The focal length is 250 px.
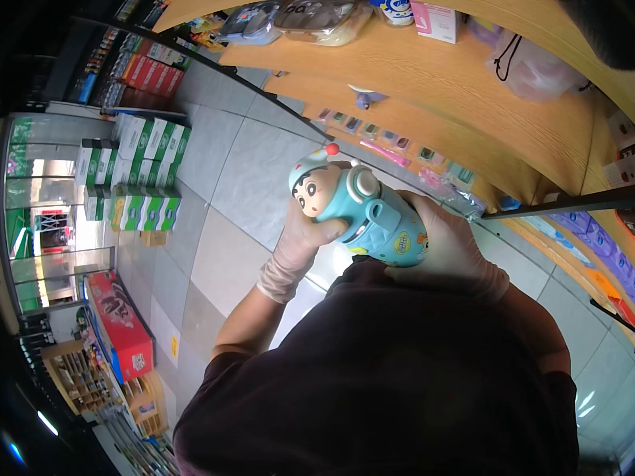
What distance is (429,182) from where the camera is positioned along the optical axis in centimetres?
103.0

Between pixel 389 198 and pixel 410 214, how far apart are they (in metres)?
0.032

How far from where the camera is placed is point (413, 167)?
1.094m

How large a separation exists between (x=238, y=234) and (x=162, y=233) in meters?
0.975

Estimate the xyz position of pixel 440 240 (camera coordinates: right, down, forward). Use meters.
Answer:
(0.136, 0.003, 0.247)

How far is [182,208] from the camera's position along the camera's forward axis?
6.565 ft

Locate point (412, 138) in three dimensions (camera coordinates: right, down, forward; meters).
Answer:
(0.277, -0.296, 0.640)

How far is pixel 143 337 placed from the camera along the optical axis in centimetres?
240.0

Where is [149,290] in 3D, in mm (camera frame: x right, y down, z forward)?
(-2033, 611, 2388)

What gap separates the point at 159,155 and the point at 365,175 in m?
2.279

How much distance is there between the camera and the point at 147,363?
2.450 meters

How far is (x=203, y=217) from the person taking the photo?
6.267ft

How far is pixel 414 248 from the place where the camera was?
0.851 ft

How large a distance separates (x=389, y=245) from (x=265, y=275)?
0.527 feet

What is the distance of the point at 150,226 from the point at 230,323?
6.859 ft

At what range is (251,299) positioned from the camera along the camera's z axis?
1.092 feet

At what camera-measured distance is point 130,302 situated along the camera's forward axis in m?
2.665

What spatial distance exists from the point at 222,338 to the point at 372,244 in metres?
0.268
